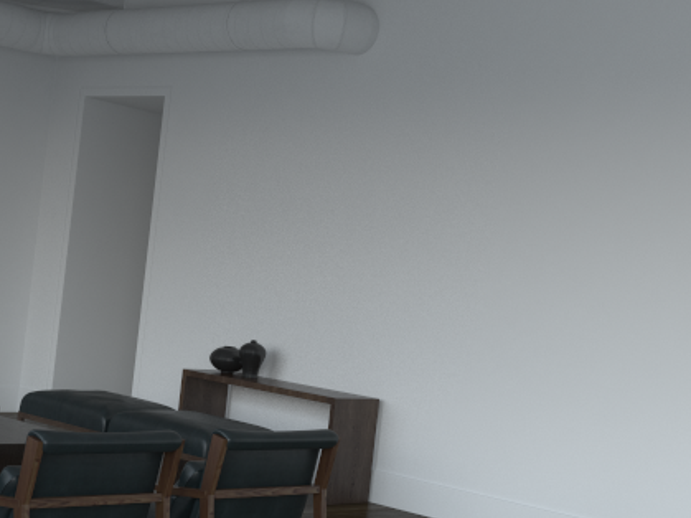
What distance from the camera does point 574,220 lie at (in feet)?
25.9

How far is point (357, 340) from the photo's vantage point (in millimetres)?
8900

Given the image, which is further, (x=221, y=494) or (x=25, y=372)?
(x=25, y=372)

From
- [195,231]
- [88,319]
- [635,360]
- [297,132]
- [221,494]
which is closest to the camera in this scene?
[221,494]

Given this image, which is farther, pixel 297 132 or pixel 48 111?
pixel 48 111

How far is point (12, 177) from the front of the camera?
11068 mm

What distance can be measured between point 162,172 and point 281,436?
4.81 meters

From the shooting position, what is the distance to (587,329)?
7.77m

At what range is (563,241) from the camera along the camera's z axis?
7.92m

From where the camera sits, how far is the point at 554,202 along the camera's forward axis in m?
7.97

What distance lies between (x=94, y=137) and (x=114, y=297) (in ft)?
4.10

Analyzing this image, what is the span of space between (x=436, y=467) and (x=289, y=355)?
54.2 inches

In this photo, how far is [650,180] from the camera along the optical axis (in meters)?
7.58

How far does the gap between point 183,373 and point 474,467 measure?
2.12 metres

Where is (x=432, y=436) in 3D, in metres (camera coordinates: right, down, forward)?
(0.50, 1.02, 8.43)

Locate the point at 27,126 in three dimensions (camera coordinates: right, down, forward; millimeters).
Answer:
(-2418, -1009, 11134)

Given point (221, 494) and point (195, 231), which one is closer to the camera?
point (221, 494)

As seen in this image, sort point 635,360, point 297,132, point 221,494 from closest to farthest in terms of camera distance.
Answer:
point 221,494, point 635,360, point 297,132

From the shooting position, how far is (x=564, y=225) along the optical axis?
792 cm

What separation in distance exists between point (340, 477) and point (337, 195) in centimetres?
178

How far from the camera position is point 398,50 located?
8.86 m

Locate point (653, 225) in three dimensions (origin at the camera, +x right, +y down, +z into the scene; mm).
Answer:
(1594, -175, 7538)

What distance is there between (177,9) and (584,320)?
366cm
